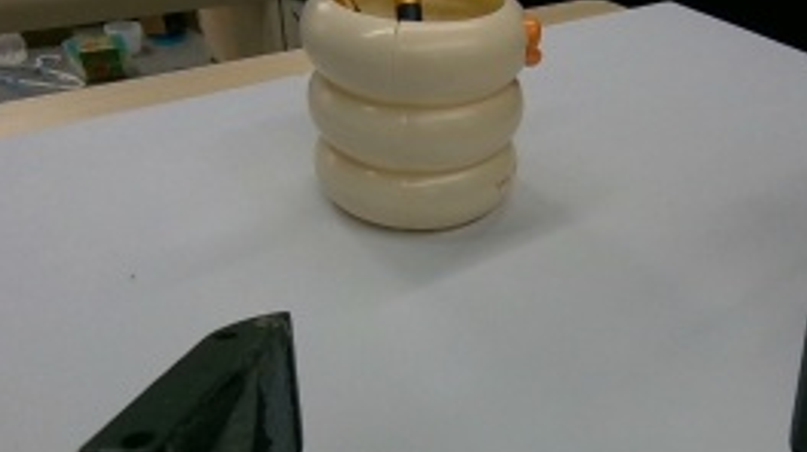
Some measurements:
1. Along the viewing direction, how far away is the cream holder?
A: 0.109 meters
B: 0.173 meters
C: 0.273 meters
D: 0.431 meters
C
2. To pick up the cream holder, how wide is it across?
A: 0.096 meters
B: 0.045 meters
A
